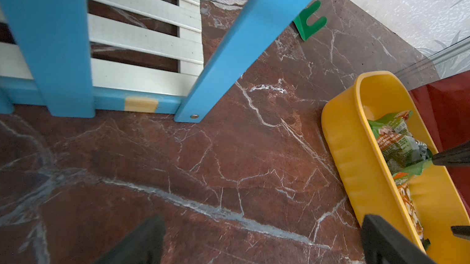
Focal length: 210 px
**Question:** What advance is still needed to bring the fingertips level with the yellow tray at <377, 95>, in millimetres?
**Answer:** 235 mm

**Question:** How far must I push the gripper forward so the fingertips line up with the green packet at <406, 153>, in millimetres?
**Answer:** 146 mm

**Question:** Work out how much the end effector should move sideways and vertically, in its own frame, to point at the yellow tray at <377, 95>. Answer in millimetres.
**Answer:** 180 mm to the right, 41 mm down

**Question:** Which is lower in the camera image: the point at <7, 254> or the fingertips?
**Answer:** the point at <7, 254>

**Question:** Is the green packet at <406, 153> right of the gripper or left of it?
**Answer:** right

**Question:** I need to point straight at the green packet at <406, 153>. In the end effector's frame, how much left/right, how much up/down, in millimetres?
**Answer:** 181 mm to the right, 75 mm down

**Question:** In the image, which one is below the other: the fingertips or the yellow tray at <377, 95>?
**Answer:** the fingertips

